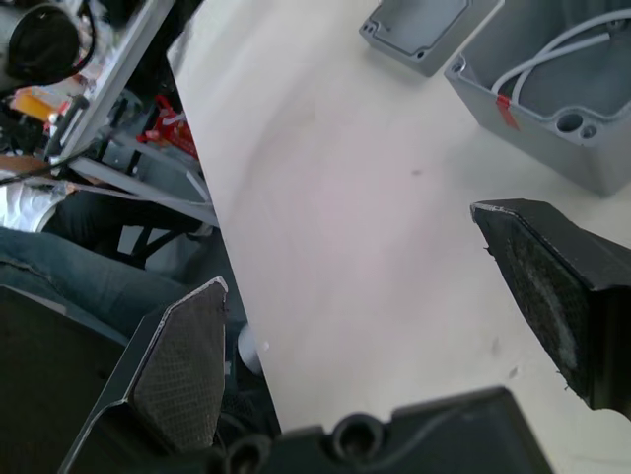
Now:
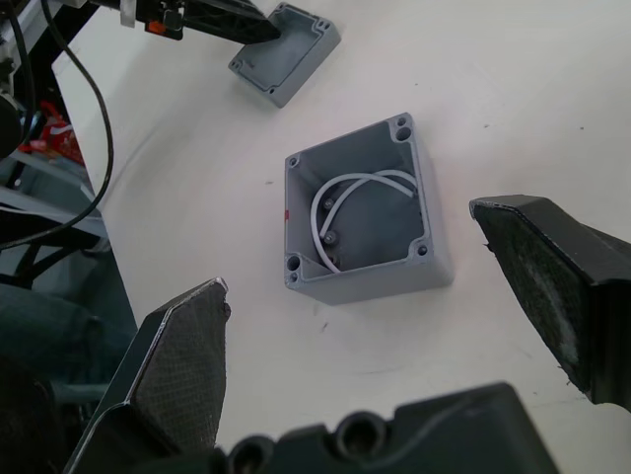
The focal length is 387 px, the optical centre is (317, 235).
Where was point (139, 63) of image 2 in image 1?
[254, 41]
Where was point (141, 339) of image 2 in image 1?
on the gripper
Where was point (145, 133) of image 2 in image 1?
[263, 116]
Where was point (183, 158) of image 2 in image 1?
[308, 142]
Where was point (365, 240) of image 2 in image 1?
hidden
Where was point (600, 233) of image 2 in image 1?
on the gripper
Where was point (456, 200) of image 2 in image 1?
out of view
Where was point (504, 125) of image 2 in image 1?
out of view
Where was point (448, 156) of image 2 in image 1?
out of view
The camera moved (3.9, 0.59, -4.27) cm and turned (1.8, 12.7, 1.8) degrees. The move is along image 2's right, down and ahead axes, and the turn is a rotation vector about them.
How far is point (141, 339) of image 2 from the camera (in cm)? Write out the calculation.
Same point in image 1: it moves with the camera, so can't triangulate
Estimated depth ≈ 7.5 cm
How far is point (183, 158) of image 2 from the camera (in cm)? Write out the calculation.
Same point in image 1: (308, 142)
Lens distortion: small
Without the rotation = (308, 142) rotated by (-1.8, -12.7, -1.8) degrees = (218, 154)
Shift in x = 218 - 183 = 35 px
Pixels from centre = 218 - 317 = -99 px
Depth = (focal length * move right - pixels from centre * move ahead) / shift = (387 * 3.9 - (-99) * (-4.27)) / 35 = (1509.3 - 422.73) / 35 = 1086.57 / 35 = 31.0 cm
